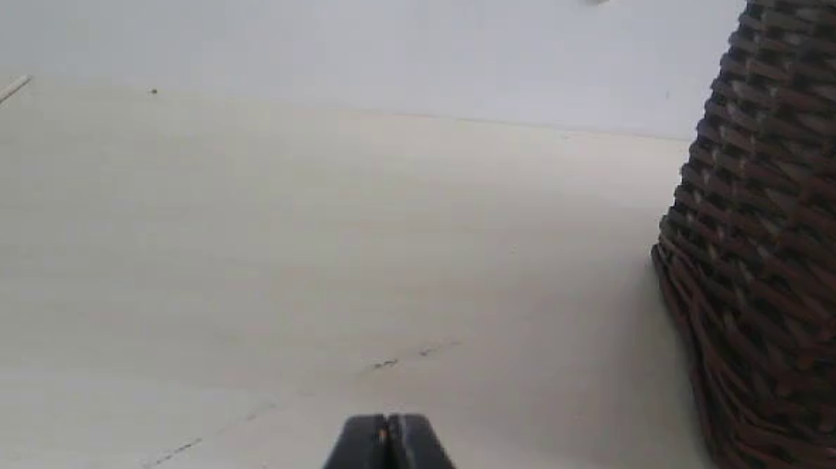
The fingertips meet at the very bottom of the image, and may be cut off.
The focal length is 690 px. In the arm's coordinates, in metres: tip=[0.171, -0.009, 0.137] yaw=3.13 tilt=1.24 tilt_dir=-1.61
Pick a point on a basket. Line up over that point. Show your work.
Basket: at (765, 243)
Spot straight below the gripper: below the image
Gap right in the image ≈ 0.193 m
Gap up in the image ≈ 0.202 m
Image right, in the arm's axes = (cos(yaw), sin(yaw)) = (cos(3.13), sin(3.13)) = (-1.000, 0.012)
Image up, in the arm's axes = (-sin(yaw), cos(yaw)) = (-0.012, -1.000)
Move = gap right × image right + gap up × image up = 0.193 × (-1.000, 0.012) + 0.202 × (-0.012, -1.000) = (-0.195, -0.200) m
Target = tip + move = (0.171, -0.009) + (-0.195, -0.200) = (-0.024, -0.209) m
Distance to move = √((-0.195)² + (-0.200)²) = 0.279 m
Lined up before the move (within 0.02 m)? 0.279 ≥ 0.02, so no
